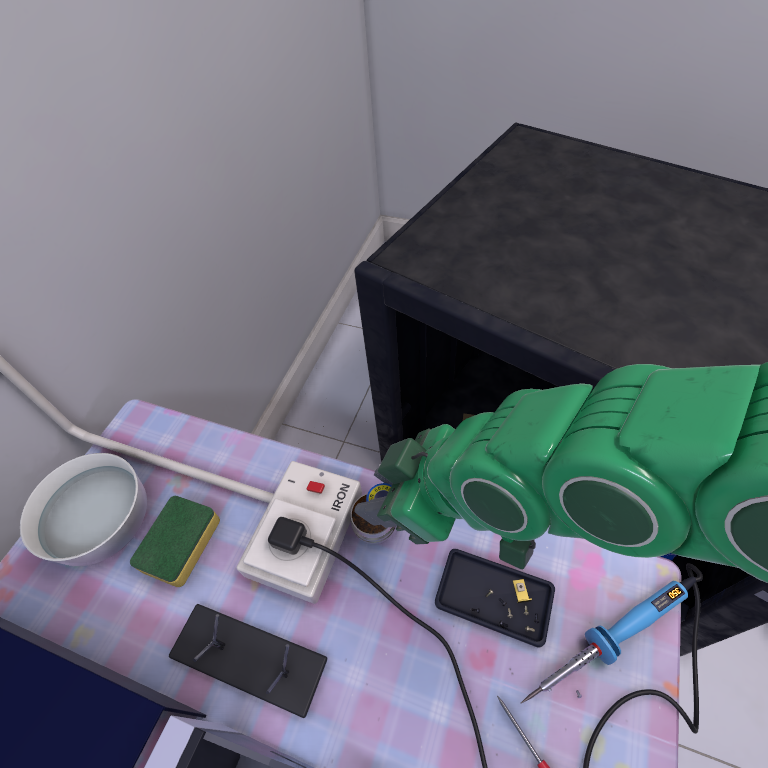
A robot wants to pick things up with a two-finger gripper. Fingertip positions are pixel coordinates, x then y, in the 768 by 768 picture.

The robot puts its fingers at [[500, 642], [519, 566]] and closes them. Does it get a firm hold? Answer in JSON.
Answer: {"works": true}

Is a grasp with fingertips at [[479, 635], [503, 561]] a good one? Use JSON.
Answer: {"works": true}

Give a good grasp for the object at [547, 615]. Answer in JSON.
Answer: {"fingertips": [[484, 637], [502, 559]]}

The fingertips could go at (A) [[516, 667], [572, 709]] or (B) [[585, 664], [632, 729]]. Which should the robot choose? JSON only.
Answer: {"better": "A", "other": "finger_hits_object"}

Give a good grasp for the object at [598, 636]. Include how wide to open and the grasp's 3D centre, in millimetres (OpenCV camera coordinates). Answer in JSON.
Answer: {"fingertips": [[548, 659], [574, 690]], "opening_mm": 35, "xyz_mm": [185, 304, 523]}

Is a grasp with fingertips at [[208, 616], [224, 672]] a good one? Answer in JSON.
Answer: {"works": true}

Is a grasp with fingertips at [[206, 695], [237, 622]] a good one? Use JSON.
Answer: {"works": false, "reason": "blocked"}

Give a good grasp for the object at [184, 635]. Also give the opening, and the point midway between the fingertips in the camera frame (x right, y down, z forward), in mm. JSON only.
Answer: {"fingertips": [[198, 679], [233, 610]], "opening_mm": 71, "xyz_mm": [-180, 279, 538]}

